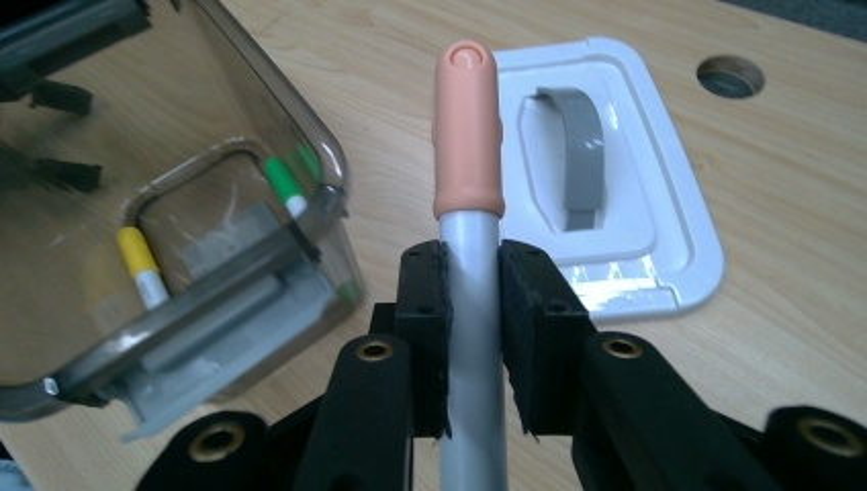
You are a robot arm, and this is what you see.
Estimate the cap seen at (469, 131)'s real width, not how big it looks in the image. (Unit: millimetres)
about 18 mm

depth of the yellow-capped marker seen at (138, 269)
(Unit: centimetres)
about 29.6 cm

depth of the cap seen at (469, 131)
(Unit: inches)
about 4.4 in

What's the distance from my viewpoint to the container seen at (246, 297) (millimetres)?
about 174 mm

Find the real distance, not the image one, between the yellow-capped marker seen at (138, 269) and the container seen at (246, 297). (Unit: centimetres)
about 17.5 cm

